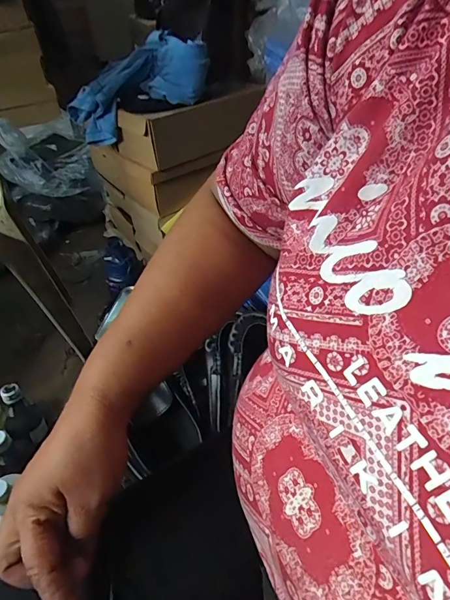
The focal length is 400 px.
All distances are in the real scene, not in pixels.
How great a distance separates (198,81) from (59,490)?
2.617 feet

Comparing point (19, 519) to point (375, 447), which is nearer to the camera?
point (375, 447)

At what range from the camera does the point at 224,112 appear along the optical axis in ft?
2.963

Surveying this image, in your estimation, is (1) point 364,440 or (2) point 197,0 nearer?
(1) point 364,440

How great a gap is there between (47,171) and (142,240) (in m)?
0.537

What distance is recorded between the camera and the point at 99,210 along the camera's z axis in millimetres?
1509

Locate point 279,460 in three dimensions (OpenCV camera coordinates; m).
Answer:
(0.030, 0.087, 0.216)

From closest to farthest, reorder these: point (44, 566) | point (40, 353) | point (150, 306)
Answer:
point (44, 566) → point (150, 306) → point (40, 353)

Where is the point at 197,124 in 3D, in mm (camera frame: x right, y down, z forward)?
(-59, -377, 854)

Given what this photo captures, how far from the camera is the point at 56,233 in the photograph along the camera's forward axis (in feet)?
4.751

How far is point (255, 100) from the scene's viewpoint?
96.5cm

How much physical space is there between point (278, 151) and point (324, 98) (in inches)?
1.87

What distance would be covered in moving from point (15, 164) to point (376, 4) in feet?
4.585

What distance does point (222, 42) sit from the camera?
2.784ft

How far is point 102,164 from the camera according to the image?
40.32 inches

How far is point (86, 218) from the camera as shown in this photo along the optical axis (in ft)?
4.891

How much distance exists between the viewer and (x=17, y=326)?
1166mm

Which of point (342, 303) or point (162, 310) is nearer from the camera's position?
point (342, 303)

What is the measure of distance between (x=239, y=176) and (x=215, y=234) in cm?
4.7

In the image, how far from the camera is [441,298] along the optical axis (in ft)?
0.445

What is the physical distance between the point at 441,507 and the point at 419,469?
0.012 metres

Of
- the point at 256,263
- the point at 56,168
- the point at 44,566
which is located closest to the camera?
the point at 44,566

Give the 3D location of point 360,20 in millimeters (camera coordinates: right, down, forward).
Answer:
(60, -123, 176)
